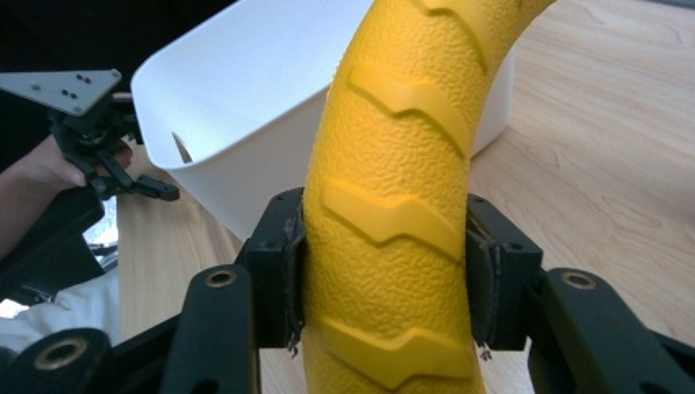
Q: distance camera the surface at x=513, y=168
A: Estimated at 28.5 cm.
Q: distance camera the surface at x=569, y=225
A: Estimated at 24.2 cm.
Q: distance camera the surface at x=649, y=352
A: Estimated at 5.0 cm.
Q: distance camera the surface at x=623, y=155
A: Estimated at 26.0 cm.
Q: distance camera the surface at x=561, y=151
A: Estimated at 28.0 cm.
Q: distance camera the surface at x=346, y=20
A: Estimated at 35.2 cm.
